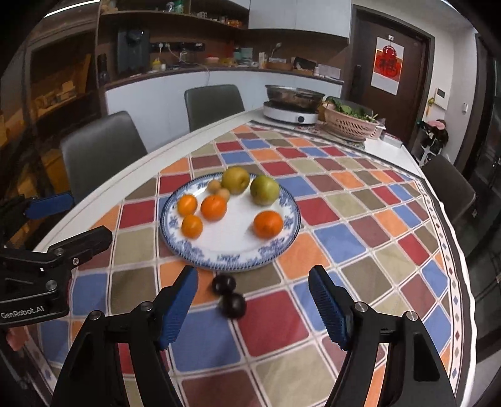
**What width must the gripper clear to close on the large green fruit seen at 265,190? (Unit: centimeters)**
about 4.7 cm

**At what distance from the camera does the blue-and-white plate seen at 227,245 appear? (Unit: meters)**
about 0.262 m

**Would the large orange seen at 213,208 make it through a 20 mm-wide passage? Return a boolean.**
false

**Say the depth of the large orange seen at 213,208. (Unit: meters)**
about 0.278 m

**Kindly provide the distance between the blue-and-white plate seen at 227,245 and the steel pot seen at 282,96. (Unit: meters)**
about 0.686 m

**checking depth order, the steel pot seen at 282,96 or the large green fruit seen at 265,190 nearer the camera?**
the large green fruit

